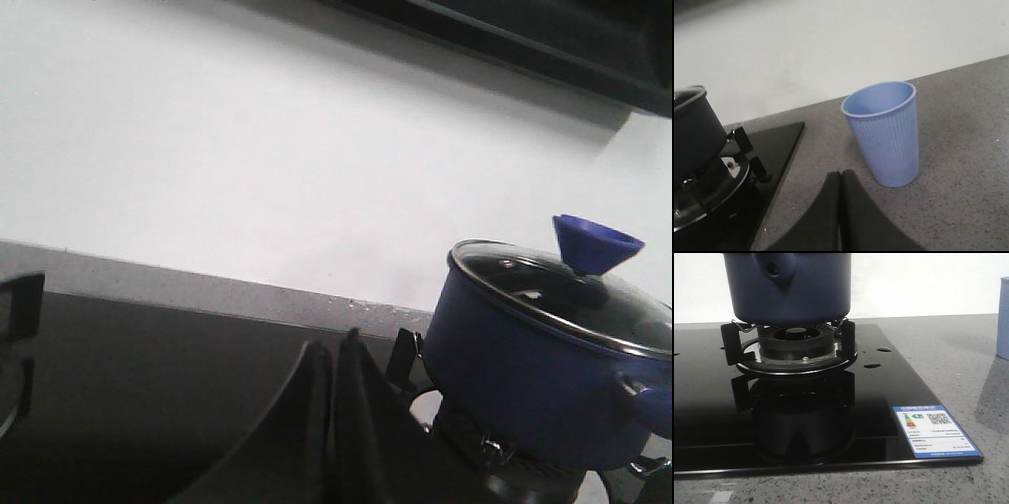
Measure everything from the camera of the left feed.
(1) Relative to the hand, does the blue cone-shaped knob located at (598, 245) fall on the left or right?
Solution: right
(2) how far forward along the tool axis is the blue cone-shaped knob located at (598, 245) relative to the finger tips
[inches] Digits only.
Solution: 8.1
